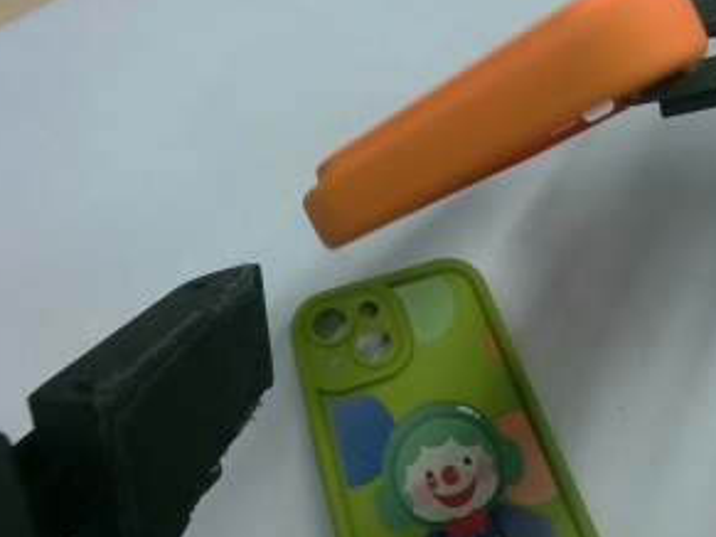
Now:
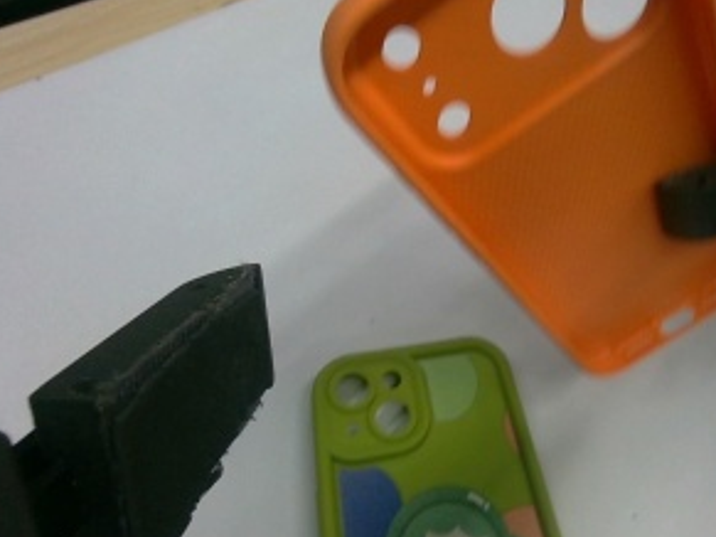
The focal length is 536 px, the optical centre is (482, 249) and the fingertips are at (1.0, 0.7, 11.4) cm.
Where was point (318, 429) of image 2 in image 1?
[302, 366]
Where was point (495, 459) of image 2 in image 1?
[480, 371]
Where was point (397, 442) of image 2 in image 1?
[382, 367]
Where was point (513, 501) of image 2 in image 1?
[502, 407]
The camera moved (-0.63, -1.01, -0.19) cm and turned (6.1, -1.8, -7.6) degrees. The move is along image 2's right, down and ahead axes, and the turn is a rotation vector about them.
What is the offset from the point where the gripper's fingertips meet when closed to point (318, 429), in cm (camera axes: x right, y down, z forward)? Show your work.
In image 1: (302, 366)
Lens distortion: small
Without the rotation = (302, 366) rotated by (-6.1, 1.8, 7.6) degrees = (298, 401)
Disparity in y = 401 − 429 = -28 px
Pixels from centre = 401 − 249 = 152 px
Depth = (focal length × move down − pixels from centre × move ahead) / disparity = (536 × (-1.01) − 152 × (-0.19)) / (-28) = (-541.36 − (-28.88)) / (-28) = -512.48 / (-28) = 18.3 cm
Right of the camera = (x − centre x) × depth / focal length = (318 − 482) × 18.3 / 536 = -5.6 cm
Down from the camera = (y − centre y) × depth / focal length = (429 − 249) × 18.3 / 536 = 6.1 cm
From the fingertips = (right, down, depth) − fingertips = (-5.6, 6.1, 18.3) − (1.0, 0.7, 11.4) = (-6.6, 5.4, 6.9) cm
Between the fingers? no
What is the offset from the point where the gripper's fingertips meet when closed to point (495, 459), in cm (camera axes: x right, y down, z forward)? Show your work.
In image 1: (480, 371)
Lens distortion: small
Without the rotation = (480, 371) rotated by (-6.1, 1.8, 7.6) degrees = (477, 432)
Disparity in y = 432 − 459 = -27 px
Pixels from centre = 432 − 249 = 183 px
Depth = (focal length × move down − pixels from centre × move ahead) / disparity = (536 × (-1.01) − 183 × (-0.19)) / (-27) = (-541.36 − (-34.77)) / (-27) = -506.59 / (-27) = 18.8 cm
Right of the camera = (x − centre x) × depth / focal length = (495 − 482) × 18.8 / 536 = 0.5 cm
Down from the camera = (y − centre y) × depth / focal length = (459 − 249) × 18.8 / 536 = 7.4 cm
From the fingertips = (right, down, depth) − fingertips = (0.5, 7.4, 18.8) − (1.0, 0.7, 11.4) = (-0.5, 6.7, 7.4) cm
Between the fingers? no
